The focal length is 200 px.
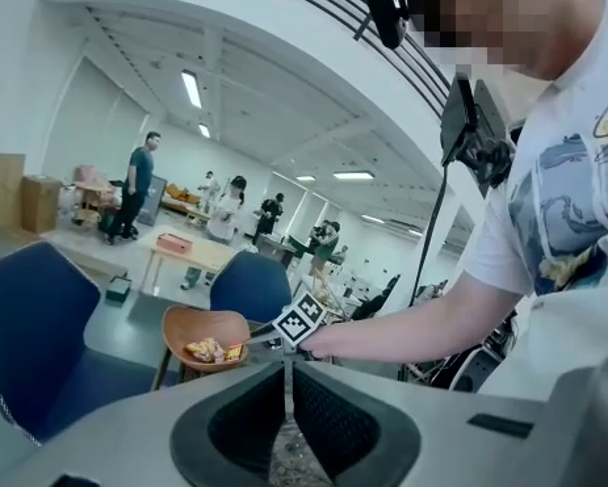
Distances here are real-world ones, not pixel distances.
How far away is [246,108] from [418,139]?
3.025m

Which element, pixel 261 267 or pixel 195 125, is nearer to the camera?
pixel 261 267

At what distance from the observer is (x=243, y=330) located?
21.18 inches

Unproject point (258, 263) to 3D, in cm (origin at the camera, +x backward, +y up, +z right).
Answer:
(-102.9, -10.3, -24.4)

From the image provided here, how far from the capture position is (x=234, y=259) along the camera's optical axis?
96.6 cm

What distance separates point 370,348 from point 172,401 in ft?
1.240

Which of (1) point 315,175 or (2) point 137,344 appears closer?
(2) point 137,344

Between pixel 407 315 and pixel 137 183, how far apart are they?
3354mm

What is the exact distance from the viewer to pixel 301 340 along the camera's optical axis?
0.363 metres

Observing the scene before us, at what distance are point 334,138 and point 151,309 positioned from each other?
3.345m

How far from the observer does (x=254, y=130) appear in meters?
4.313

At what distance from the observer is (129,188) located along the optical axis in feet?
7.224

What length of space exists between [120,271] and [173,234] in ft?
3.098

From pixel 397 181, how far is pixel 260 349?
4255mm

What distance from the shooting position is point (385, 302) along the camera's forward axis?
9.338ft

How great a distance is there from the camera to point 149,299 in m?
1.362

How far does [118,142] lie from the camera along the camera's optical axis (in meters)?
3.248

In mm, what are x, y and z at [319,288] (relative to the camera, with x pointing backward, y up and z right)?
(-1942, -444, 161)

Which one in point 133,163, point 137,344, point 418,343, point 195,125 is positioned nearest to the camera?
point 418,343

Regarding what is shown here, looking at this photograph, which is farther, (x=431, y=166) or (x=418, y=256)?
(x=418, y=256)

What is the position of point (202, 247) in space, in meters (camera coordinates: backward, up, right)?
(-1.865, -0.025, -1.024)

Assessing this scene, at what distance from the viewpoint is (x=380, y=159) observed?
3350mm

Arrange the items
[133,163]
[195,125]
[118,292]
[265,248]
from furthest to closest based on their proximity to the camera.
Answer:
[195,125] → [265,248] → [133,163] → [118,292]
